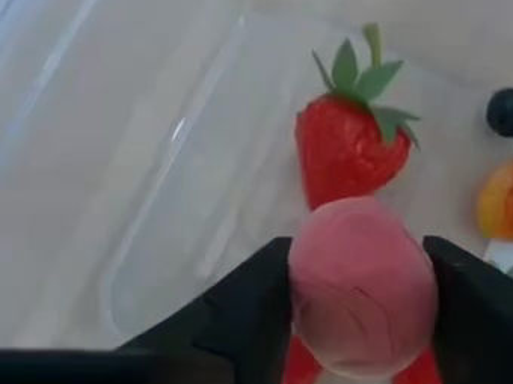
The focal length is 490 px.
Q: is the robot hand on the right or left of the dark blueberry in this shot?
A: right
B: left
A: B
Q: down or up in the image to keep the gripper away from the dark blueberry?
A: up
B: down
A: B
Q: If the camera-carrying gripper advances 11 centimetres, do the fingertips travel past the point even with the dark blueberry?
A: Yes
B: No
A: A
